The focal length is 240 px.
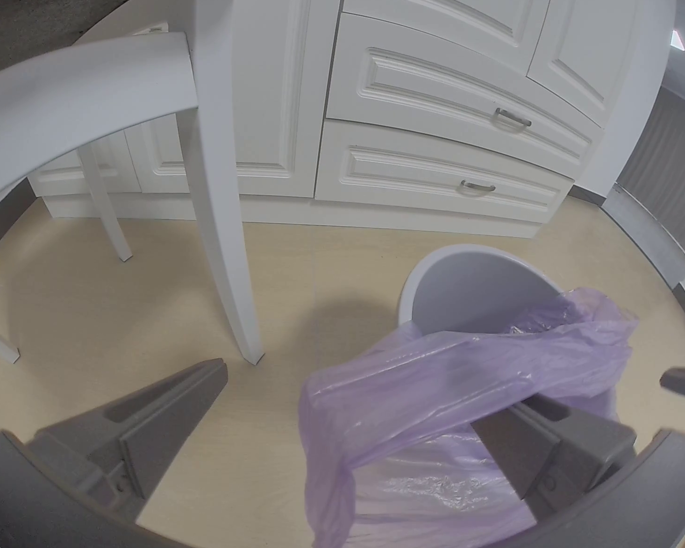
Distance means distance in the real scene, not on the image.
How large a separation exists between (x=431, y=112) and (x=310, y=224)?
1.207 feet

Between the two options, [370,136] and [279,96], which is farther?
[370,136]

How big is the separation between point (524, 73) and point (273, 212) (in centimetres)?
64.0

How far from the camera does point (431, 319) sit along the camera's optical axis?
0.951ft

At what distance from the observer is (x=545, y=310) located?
229 millimetres

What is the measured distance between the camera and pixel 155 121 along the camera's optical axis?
1.050 feet

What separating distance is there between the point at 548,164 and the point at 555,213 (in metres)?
0.738

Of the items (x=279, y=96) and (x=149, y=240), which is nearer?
(x=279, y=96)

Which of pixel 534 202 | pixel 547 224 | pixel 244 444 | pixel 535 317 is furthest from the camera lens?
pixel 547 224

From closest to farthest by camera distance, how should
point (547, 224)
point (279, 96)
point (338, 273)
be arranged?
point (279, 96), point (338, 273), point (547, 224)

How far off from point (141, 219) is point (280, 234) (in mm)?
370

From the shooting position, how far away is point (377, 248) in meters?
0.572

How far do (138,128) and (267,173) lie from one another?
0.282 meters

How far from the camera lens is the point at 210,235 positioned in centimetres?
16.2

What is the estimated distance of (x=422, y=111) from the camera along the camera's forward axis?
0.382m

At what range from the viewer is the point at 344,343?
0.402m

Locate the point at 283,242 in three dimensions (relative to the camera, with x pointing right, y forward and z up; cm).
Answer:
(-13.2, 53.1, 7.0)

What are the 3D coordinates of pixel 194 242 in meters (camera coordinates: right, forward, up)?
(-0.331, 0.483, 0.065)

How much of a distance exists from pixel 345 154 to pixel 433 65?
0.782ft

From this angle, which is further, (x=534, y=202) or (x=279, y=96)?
(x=534, y=202)

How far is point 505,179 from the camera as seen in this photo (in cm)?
52.9

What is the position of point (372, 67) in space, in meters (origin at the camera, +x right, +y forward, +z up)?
(0.054, 0.315, 0.341)

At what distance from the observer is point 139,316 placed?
346 millimetres
